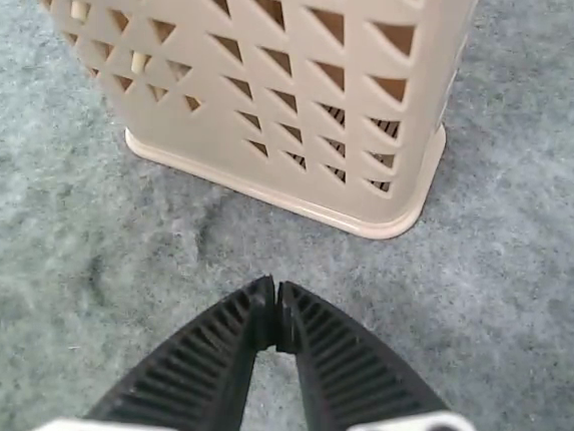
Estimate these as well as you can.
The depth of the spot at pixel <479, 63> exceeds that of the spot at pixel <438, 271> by 46 millimetres.
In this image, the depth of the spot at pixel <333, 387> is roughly 87 millimetres.
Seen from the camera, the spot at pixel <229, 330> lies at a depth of 106 millimetres.
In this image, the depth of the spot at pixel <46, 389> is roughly 173 millimetres.
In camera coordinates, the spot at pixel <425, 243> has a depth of 183 millimetres.
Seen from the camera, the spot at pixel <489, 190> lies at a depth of 188 millimetres.
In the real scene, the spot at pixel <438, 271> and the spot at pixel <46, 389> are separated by 154 millimetres, point to point.
